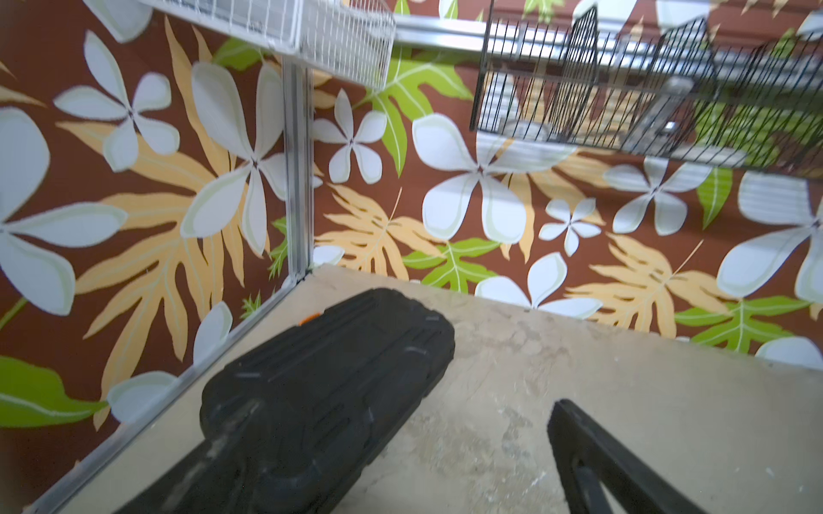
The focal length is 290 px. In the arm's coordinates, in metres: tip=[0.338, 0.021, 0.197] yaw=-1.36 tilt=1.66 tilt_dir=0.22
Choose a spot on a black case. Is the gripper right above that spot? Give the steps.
Black case: pixel (329, 382)
Going straight down, the gripper lands: below the picture
Gap right in the picture ≈ -0.054 m
Gap up in the picture ≈ 0.124 m
Picture right, in the arm's axes = (cos(yaw), sin(yaw)) = (cos(-1.36), sin(-1.36)) = (0.209, -0.978)
Picture up, in the arm's axes = (-sin(yaw), cos(yaw)) = (0.978, 0.209)
Move = gap right · picture right + gap up · picture up = -0.054 · (0.209, -0.978) + 0.124 · (0.978, 0.209) = (0.110, 0.079) m
New position = tip + move = (0.338, 0.021) + (0.110, 0.079) = (0.448, 0.100) m
Length of the move = √(0.110² + 0.079²) = 0.135 m
Lined up (within 0.02 m)? 0.135 ≥ 0.02, so no
